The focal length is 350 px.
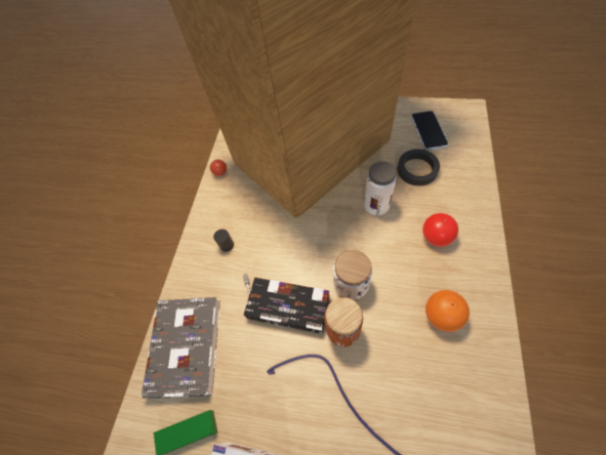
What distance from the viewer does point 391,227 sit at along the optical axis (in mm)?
856

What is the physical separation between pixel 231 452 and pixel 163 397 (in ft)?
0.698

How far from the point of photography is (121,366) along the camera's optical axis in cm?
152.2

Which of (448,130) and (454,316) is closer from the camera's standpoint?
(454,316)

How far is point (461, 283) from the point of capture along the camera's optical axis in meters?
0.771

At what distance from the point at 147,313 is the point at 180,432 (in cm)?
109.6

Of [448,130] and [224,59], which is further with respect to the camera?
[448,130]

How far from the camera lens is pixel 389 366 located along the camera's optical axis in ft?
2.300

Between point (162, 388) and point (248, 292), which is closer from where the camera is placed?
point (162, 388)

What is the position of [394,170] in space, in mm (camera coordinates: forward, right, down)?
(765, 203, -126)

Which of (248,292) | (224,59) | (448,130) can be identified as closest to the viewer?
(224,59)

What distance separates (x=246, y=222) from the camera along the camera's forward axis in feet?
2.956

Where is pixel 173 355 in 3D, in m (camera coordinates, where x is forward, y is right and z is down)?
(0.718, -0.269, 0.266)

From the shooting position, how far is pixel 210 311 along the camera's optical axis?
2.486ft

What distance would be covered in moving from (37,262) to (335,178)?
1.776 m

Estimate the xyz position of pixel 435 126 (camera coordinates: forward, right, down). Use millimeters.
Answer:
(992, 381, -289)

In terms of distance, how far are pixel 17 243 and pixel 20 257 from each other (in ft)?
0.337

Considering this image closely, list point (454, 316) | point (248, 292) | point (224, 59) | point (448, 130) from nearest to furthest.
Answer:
point (224, 59)
point (454, 316)
point (248, 292)
point (448, 130)

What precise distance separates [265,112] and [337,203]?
35.9cm

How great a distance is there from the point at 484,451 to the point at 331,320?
35.6 cm

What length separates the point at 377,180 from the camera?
75.7 cm

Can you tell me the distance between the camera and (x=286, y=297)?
75.3 cm

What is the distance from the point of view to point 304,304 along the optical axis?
74.2cm
